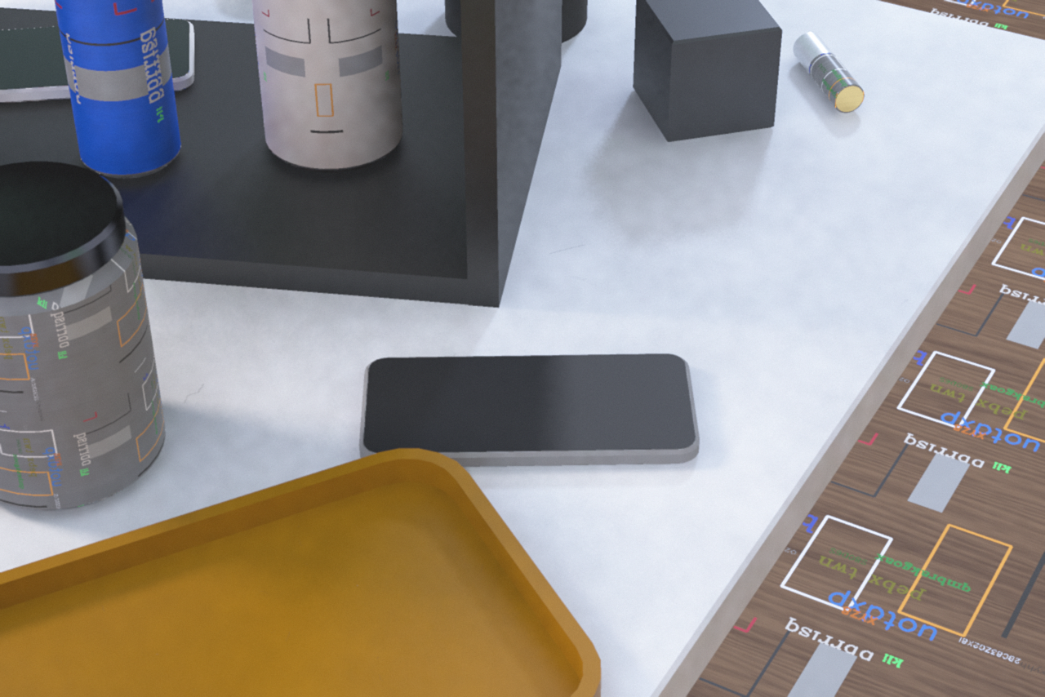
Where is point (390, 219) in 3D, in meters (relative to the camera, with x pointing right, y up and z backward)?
(-0.067, 0.065, -0.973)

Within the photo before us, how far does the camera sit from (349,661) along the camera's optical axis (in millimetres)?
746

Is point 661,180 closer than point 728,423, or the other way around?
point 728,423

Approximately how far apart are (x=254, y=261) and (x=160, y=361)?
2.90 inches

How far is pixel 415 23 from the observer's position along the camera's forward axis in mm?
1176

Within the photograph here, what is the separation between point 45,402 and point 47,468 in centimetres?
3.5

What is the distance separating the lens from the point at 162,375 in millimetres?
897

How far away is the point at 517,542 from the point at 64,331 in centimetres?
20.1

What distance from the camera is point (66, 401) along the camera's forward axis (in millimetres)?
782

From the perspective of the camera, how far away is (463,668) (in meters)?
0.743

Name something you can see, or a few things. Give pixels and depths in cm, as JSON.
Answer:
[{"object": "phone", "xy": [532, 409], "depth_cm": 86.2}]

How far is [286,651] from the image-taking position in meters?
0.751

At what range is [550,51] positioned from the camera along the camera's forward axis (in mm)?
1070

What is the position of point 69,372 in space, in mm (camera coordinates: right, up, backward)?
(-183, -10, -774)

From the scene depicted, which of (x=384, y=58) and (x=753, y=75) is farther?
(x=753, y=75)

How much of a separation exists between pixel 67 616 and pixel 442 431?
0.601 feet

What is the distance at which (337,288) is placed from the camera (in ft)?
3.103

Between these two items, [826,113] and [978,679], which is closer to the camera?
[826,113]
